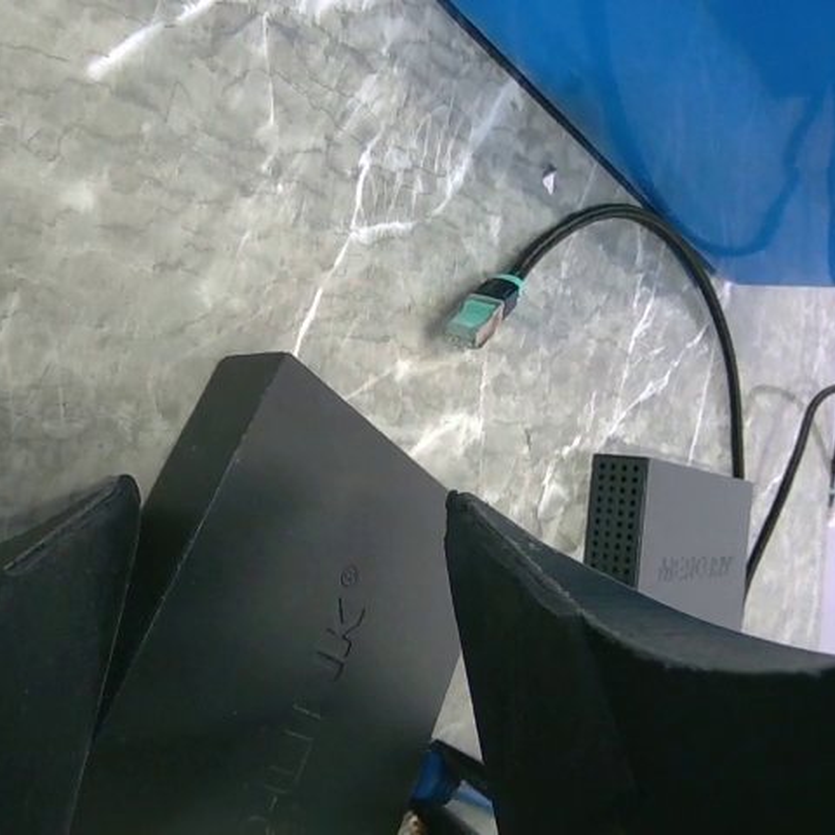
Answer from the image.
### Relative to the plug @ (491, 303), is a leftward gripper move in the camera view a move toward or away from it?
away from

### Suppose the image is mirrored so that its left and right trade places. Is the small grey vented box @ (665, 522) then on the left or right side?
left

